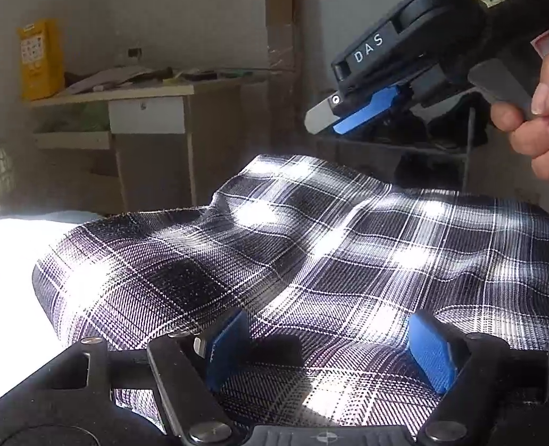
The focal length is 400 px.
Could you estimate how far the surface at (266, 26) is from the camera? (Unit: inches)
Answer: Around 46.5 inches.
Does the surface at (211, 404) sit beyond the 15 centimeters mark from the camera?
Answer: no
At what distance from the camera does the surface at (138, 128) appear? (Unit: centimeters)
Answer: Maybe 105.0 centimeters.
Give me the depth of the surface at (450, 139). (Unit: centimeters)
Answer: Somewhere near 98.1 centimeters.
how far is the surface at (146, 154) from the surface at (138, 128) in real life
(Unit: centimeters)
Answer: About 9.1 centimeters, straight-line.
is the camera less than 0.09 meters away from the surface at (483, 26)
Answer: no
